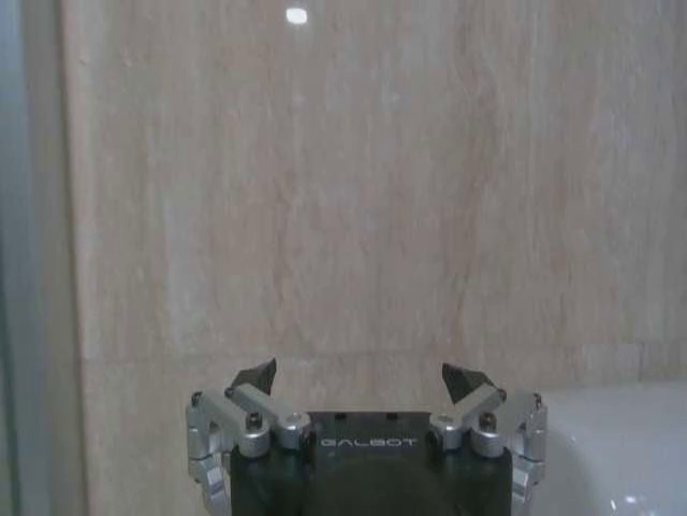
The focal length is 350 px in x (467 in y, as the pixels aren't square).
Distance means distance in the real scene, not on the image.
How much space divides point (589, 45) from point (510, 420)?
0.318 m

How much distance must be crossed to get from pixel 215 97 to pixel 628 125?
377 millimetres

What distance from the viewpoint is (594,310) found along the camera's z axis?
0.338 m

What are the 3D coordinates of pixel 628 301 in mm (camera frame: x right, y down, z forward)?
(277, 27, 341)

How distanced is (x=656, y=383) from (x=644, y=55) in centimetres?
23.2

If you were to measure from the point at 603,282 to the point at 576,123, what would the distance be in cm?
11.8

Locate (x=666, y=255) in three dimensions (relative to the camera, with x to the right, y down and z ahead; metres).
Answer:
(0.314, -0.007, 0.342)

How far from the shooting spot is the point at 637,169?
33.2cm

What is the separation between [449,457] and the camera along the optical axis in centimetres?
11.3

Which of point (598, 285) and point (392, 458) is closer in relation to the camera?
point (392, 458)

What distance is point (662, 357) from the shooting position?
1.138 feet

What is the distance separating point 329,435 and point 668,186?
398mm

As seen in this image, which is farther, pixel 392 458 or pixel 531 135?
pixel 531 135

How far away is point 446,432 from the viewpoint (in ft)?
0.378

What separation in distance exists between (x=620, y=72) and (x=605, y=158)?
0.060 metres

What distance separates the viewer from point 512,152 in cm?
32.0

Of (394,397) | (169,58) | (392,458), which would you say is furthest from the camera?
(394,397)

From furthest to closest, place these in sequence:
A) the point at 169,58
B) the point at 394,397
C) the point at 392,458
the point at 394,397 → the point at 169,58 → the point at 392,458

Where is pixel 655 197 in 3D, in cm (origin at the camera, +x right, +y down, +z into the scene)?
(29.8, -4.9, 33.6)

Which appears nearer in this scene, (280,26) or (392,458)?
(392,458)

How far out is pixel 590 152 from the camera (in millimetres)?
326

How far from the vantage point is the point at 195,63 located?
28.3cm

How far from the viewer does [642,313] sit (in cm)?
34.3
